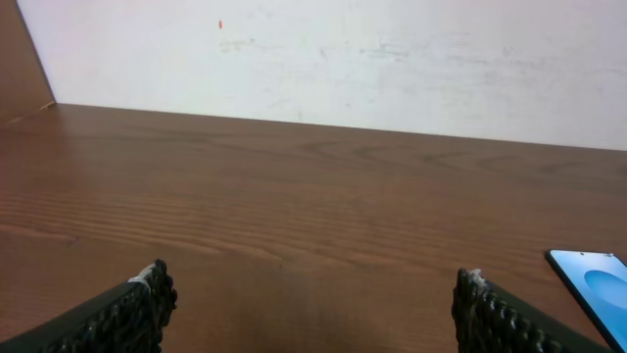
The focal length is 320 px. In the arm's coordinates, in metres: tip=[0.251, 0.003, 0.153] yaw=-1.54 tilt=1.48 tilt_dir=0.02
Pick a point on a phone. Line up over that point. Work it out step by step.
Phone: pixel (591, 271)
Where the gripper would land: below the picture
Gap right in the picture ≈ 0.292 m
Gap up in the picture ≈ 0.161 m
Picture right, in the arm's axes = (cos(yaw), sin(yaw)) = (cos(-1.54), sin(-1.54)) = (0.031, -1.000)
Picture up, in the arm's axes = (-sin(yaw), cos(yaw)) = (1.000, 0.031)
Move = gap right × picture right + gap up × picture up = 0.292 × (0.031, -1.000) + 0.161 × (1.000, 0.031) = (0.170, -0.287) m
New position = tip + move = (0.251, 0.003) + (0.170, -0.287) = (0.421, -0.284) m
Length of the move = √(0.170² + (-0.287)²) = 0.334 m
Lined up already (within 0.02 m)? 0.334 ≥ 0.02, so no
